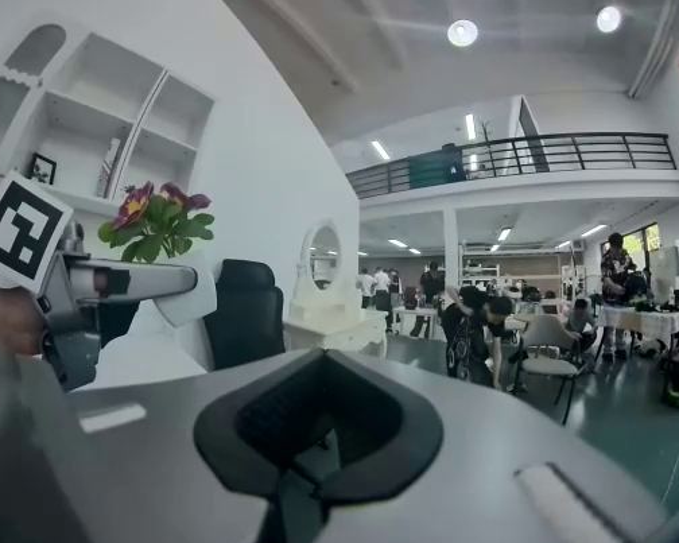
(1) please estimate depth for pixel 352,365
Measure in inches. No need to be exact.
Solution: I'd say 4 in.
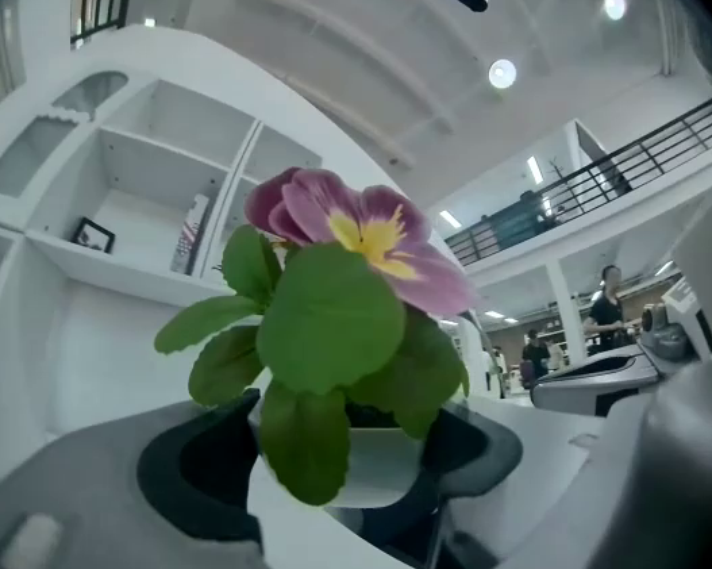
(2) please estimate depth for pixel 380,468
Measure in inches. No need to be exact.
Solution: I'd say 3 in.
